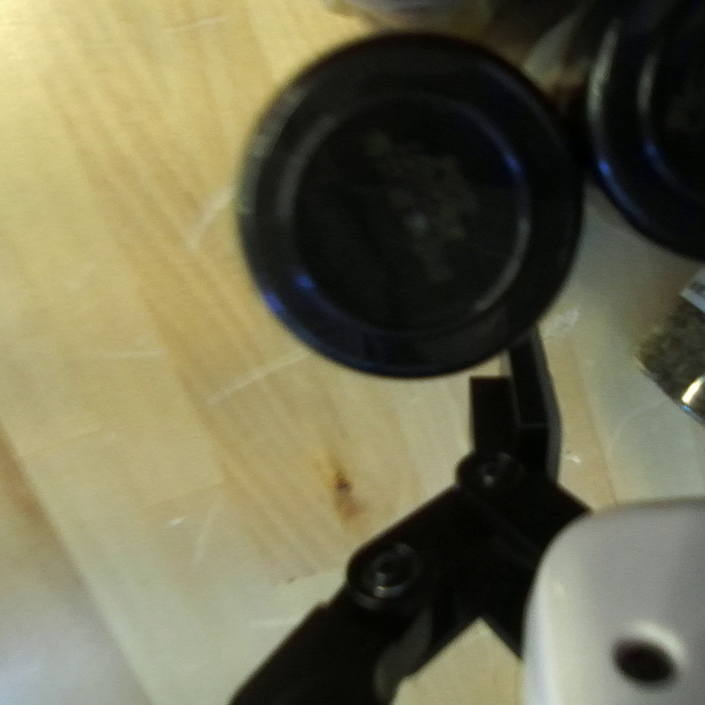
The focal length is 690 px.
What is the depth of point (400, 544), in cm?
10.7
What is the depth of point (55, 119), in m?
0.187
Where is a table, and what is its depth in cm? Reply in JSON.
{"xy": [136, 428], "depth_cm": 21.2}
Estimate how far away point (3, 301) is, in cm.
20.0
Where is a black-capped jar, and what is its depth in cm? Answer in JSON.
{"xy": [414, 204], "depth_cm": 8.7}
